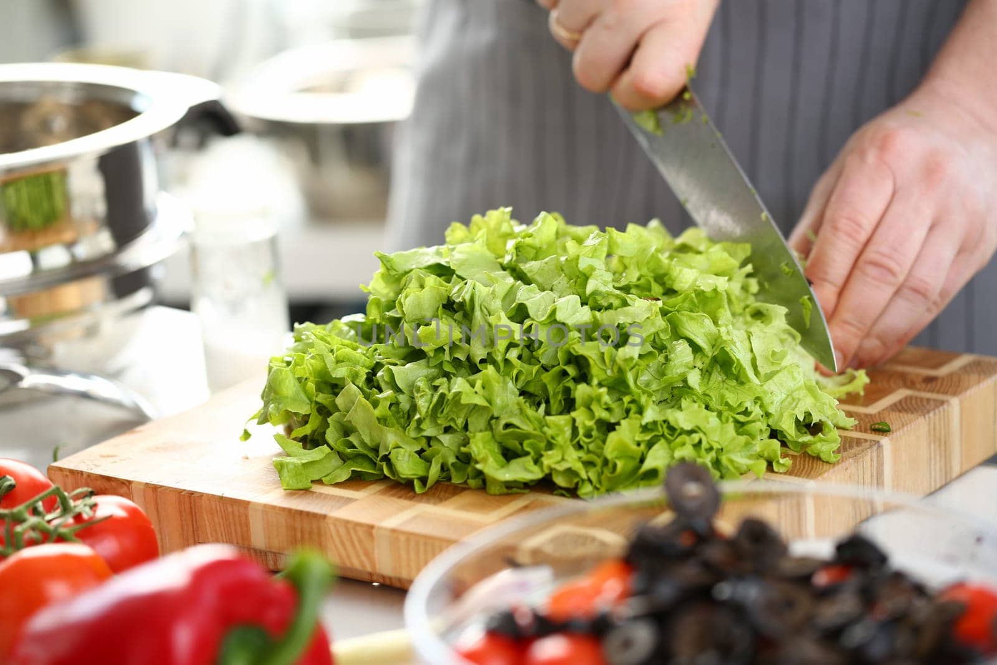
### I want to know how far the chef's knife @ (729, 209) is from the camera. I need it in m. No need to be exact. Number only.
0.85

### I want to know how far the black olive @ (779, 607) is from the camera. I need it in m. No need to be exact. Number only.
0.49

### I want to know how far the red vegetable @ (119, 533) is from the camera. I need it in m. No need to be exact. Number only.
0.63

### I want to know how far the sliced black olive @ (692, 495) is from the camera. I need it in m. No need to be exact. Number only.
0.53

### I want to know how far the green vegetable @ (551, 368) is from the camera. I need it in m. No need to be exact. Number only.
0.74

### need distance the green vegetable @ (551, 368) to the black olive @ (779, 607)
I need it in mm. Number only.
268

